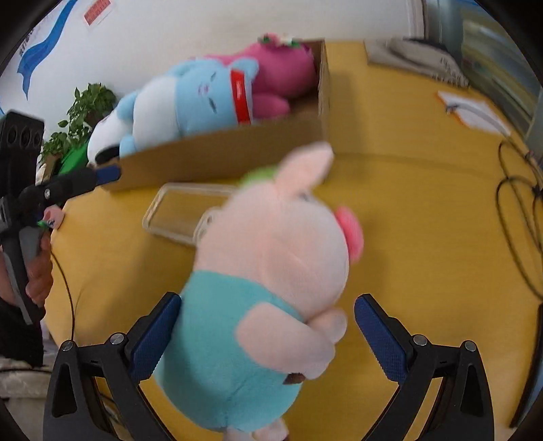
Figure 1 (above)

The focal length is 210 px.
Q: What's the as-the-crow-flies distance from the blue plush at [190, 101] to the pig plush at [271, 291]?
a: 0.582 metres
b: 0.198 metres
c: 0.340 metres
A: b
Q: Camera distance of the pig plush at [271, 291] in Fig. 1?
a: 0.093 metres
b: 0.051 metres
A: a
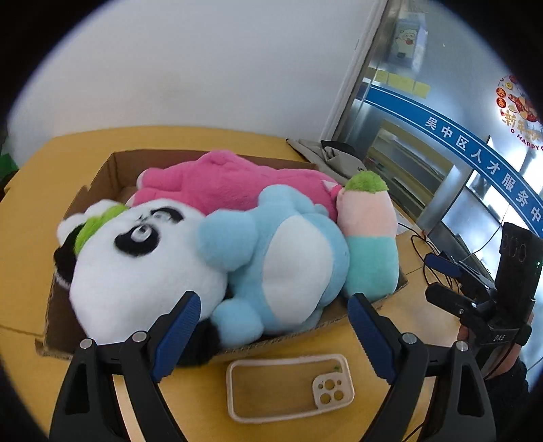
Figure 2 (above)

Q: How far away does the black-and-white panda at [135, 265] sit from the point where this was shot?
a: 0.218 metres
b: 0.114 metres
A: b
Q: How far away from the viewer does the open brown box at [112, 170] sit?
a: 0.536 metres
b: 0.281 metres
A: b
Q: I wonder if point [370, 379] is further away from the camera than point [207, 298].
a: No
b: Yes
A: b
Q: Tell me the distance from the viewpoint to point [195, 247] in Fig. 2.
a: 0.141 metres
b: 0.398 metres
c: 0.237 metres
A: a
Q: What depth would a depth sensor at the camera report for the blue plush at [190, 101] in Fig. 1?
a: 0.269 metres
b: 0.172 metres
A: b
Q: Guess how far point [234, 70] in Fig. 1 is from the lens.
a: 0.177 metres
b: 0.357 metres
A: a
